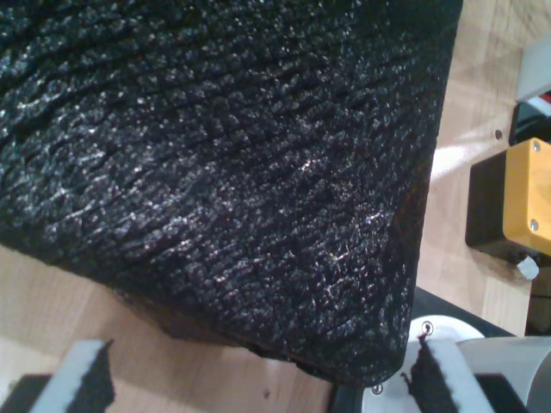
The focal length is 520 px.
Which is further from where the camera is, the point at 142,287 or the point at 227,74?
the point at 227,74

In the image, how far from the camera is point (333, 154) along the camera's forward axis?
244mm

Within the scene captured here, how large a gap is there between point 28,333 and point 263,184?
144 millimetres

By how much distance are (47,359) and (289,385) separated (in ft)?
0.44

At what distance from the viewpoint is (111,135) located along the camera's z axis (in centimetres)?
20.2

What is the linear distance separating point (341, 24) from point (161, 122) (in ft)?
0.39

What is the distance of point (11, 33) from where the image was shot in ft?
0.65

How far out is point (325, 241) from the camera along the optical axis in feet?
0.75

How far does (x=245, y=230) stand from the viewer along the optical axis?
8.42 inches

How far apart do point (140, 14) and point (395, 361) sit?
0.19 meters

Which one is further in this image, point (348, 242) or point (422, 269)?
point (422, 269)

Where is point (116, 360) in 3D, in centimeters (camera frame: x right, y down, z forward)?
(-8.3, 7.8, 27.6)

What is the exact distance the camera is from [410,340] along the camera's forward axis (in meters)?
0.33

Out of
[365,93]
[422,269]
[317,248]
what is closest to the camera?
[317,248]

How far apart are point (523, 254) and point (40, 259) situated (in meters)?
0.32

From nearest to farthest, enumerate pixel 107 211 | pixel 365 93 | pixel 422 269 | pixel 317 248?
pixel 107 211, pixel 317 248, pixel 365 93, pixel 422 269

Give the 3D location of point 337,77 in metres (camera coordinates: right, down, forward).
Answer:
(0.030, -0.066, 0.261)

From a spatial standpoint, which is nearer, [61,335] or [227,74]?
[227,74]

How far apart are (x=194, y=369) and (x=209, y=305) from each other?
0.10 metres

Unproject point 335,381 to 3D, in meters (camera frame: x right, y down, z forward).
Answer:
(0.026, 0.076, 0.234)

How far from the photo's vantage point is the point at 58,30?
0.671 feet

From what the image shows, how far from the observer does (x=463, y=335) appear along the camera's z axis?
34.3cm

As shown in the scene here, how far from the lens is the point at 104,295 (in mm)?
281
